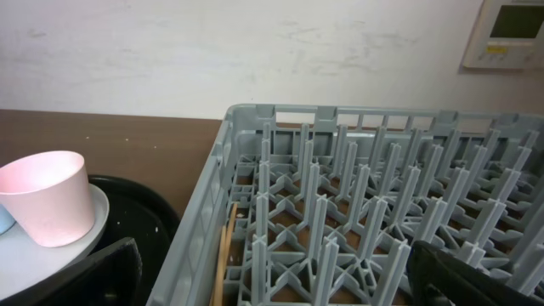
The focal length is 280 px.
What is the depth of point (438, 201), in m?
0.245
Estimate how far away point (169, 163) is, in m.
0.466
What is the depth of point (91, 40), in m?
0.569
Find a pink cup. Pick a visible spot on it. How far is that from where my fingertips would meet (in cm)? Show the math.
Where the fingertips would meet: at (268, 253), depth: about 9.5 cm
Pink cup: at (46, 200), depth: about 25.6 cm
Forward = object depth - fingertip depth = 25.6 - 9.5 = 16.1 cm
Right of the fingertips: about -20.9 cm
Down from the fingertips: about 1.0 cm
Straight-line distance = sqrt(forward^2 + right^2 + down^2) = sqrt(16.1^2 + (-20.9)^2 + 1.0^2) = 26.4 cm
